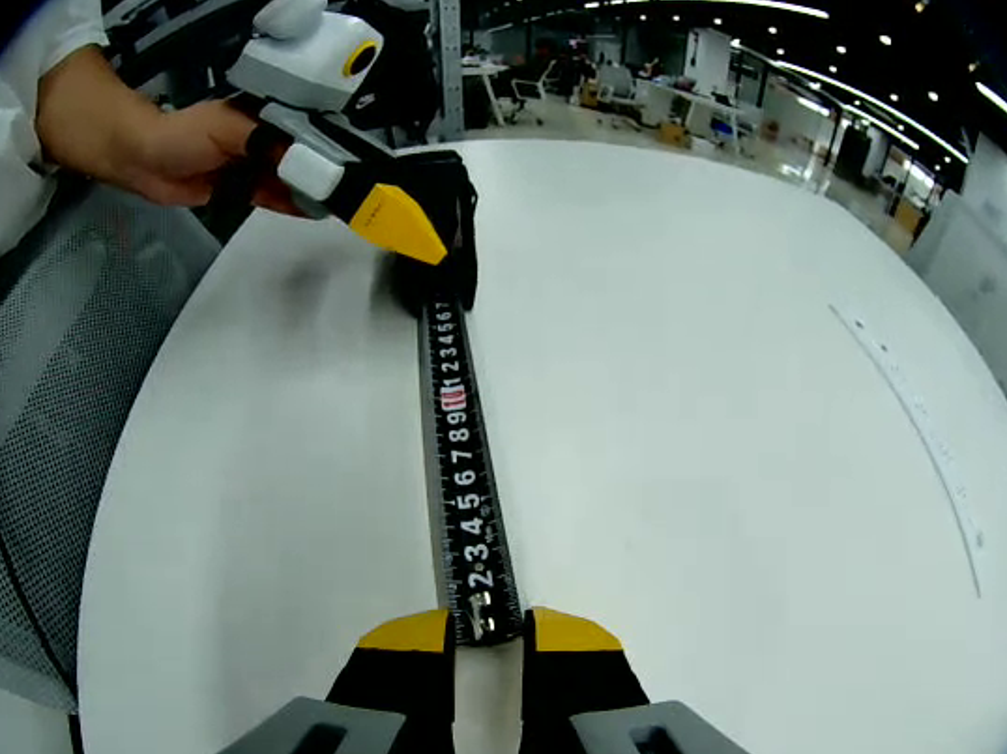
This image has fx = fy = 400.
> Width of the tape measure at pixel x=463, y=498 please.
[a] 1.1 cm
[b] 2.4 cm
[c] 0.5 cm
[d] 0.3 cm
b
